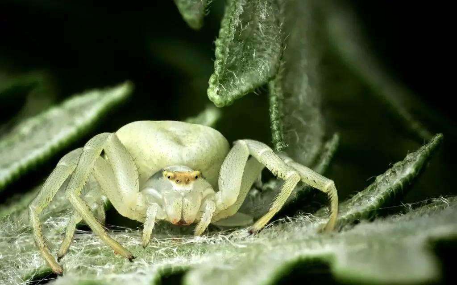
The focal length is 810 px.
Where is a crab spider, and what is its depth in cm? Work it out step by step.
Location: (166, 182)
Opposite edges: (38, 193), (330, 180)
Span in pixels = √((330 − 38)² + (193 − 180)²) = 292 px
True span ≈ 1.8 cm
Depth = focal length × true span / span in pixels = 810 × 1.8 / 292 = 5.0 cm
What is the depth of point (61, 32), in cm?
6.1
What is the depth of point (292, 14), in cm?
5.5
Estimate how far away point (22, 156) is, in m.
0.049
